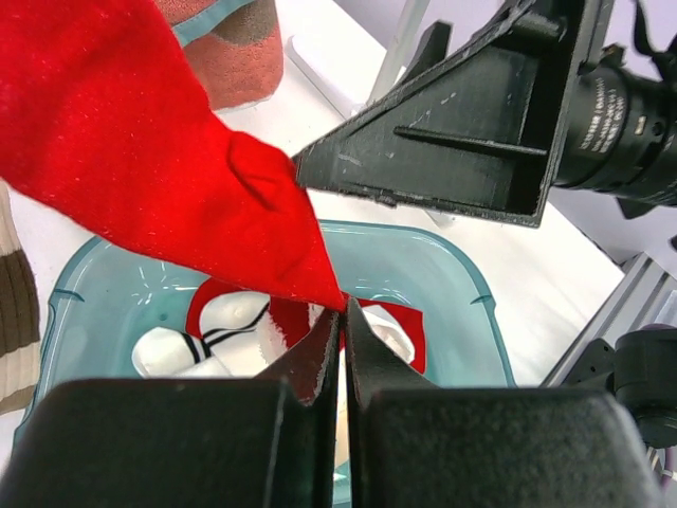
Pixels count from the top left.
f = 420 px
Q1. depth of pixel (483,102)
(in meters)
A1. roughly 0.139 meters

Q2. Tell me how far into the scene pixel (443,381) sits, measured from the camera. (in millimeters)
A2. roughly 425 millimeters

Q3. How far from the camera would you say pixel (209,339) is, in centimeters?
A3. roughly 34.7 centimeters

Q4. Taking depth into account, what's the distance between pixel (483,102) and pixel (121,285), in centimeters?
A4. roughly 32.7 centimeters

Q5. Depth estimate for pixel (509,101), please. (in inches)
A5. roughly 5.5 inches

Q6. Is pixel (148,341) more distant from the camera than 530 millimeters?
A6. no

